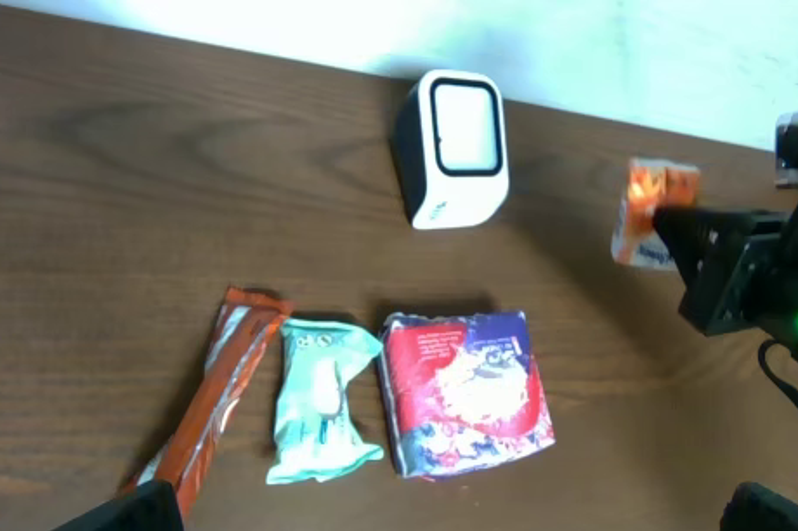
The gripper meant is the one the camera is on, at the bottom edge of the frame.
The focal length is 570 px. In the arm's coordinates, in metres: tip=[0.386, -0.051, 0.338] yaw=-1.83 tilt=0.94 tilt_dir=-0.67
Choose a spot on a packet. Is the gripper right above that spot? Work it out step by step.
Packet: pixel (332, 349)
Spot straight below the gripper: (198, 527)
Error right in the image ≈ 0.069 m
Error up in the image ≈ 0.126 m
Image right, in the arm's axes = (cos(yaw), sin(yaw)) = (cos(-1.83), sin(-1.83)) = (-0.256, -0.967)
Image up, in the arm's axes = (-sin(yaw), cos(yaw)) = (0.967, -0.256)
Move = error right × image right + error up × image up = 0.069 × (-0.256, -0.967) + 0.126 × (0.967, -0.256) = (0.104, -0.099) m
Goal = tip + move = (0.386, -0.051) + (0.104, -0.099) = (0.490, -0.150) m
Distance to move = √(0.104² + (-0.099)²) = 0.144 m
Lined up (within 0.02 m)? 0.144 ≥ 0.02, so no
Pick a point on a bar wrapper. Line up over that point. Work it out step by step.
Bar wrapper: pixel (663, 183)
Spot straight below the gripper: (198, 527)
Error right in the image ≈ 0.241 m
Error up in the image ≈ 0.229 m
Image right, in the arm's axes = (cos(yaw), sin(yaw)) = (cos(-1.83), sin(-1.83)) = (-0.256, -0.967)
Image up, in the arm's axes = (-sin(yaw), cos(yaw)) = (0.967, -0.256)
Move = error right × image right + error up × image up = 0.241 × (-0.256, -0.967) + 0.229 × (0.967, -0.256) = (0.160, -0.292) m
Goal = tip + move = (0.386, -0.051) + (0.160, -0.292) = (0.546, -0.343) m
Distance to move = √(0.160² + (-0.292)²) = 0.333 m
Lined up to begin with (within 0.02 m)? 0.333 ≥ 0.02, so no
